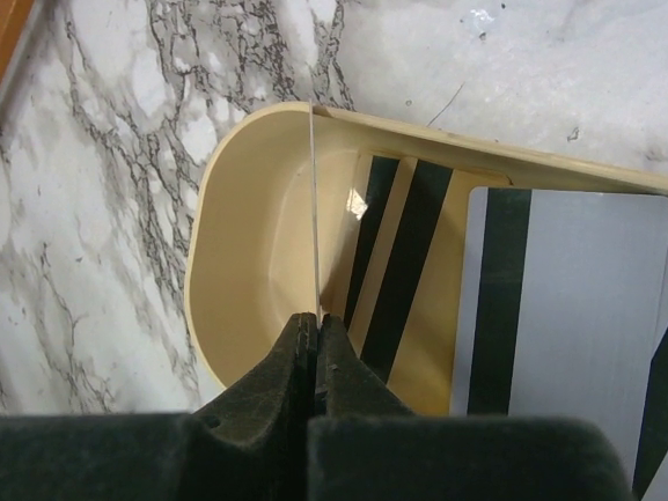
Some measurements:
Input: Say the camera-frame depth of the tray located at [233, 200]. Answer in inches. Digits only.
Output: 7.2
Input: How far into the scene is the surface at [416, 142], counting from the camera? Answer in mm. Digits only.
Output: 156
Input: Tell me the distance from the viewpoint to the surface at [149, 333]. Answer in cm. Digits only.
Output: 26.1
